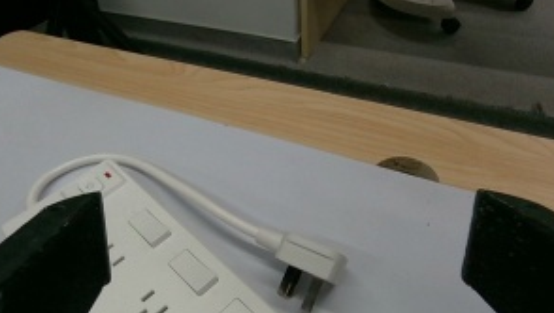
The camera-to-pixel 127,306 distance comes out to 209 mm.
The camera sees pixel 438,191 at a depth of 286 mm.
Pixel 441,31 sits 1651 mm from the camera.
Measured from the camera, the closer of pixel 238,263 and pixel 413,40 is pixel 238,263.
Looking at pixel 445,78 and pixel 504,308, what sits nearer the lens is pixel 504,308.
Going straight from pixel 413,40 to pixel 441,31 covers 127 mm.
